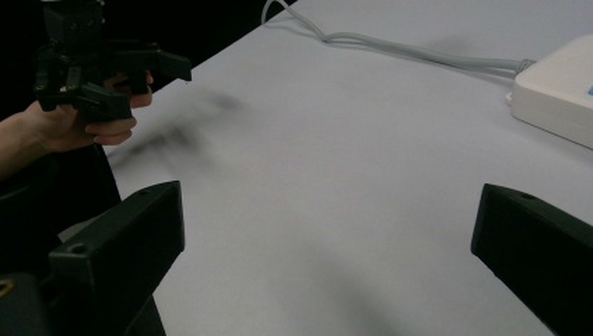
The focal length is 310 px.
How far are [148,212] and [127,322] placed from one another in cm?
2.5

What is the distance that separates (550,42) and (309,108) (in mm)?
216

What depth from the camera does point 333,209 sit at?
219 mm

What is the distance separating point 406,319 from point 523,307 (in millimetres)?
52

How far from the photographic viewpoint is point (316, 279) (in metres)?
0.186

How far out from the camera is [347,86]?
32.6cm

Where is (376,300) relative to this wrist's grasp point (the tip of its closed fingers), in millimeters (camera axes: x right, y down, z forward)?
(35, 65, 52)

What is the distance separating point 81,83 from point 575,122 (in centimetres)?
37.0

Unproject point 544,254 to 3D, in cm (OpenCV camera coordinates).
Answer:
(5.8, 2.0, 7.0)

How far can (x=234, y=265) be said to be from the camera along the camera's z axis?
0.715 feet

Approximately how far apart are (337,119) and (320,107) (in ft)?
0.111

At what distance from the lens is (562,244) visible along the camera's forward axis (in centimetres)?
6.6

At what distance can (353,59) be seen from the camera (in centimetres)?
36.3

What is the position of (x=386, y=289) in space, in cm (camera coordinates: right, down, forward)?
(5.0, 6.6, 16.6)

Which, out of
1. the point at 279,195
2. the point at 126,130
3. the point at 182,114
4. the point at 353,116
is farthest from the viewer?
the point at 182,114

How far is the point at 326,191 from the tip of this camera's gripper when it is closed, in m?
0.123

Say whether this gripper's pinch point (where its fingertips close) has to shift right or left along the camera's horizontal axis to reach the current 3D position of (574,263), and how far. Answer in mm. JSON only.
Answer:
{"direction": "right", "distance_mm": 50}

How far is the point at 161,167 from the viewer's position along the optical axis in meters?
0.358

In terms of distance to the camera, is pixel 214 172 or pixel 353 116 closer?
pixel 353 116

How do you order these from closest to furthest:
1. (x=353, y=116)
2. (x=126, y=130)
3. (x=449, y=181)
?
1. (x=449, y=181)
2. (x=353, y=116)
3. (x=126, y=130)

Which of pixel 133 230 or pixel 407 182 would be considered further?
pixel 407 182

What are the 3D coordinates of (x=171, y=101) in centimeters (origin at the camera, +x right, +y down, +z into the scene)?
(-20.6, -10.9, 50.1)

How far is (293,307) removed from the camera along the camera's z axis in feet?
0.588

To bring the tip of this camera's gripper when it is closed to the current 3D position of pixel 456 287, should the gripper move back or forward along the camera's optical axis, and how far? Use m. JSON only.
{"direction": "forward", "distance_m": 0.041}

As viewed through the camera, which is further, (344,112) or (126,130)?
(126,130)

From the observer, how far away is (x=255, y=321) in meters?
0.182

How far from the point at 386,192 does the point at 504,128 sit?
94mm
